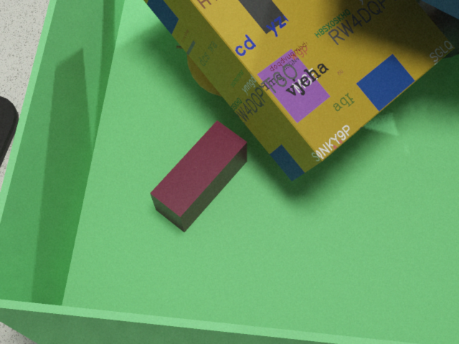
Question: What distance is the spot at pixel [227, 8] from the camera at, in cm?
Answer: 51.0 centimeters, roughly.

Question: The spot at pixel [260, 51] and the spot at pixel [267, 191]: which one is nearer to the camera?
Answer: Going with the spot at pixel [260, 51].

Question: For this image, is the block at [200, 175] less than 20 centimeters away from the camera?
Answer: Nope.

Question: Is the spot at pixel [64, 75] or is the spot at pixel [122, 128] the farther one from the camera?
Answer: The spot at pixel [122, 128] is farther.

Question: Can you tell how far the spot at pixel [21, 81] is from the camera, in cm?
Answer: About 66.2 centimeters.

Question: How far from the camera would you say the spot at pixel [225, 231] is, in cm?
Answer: 59.5 centimeters from the camera.

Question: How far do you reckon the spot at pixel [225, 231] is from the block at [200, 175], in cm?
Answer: About 5.7 centimeters, straight-line.

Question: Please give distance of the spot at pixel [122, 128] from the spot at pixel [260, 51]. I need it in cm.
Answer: Straight line: 18.3 centimeters.

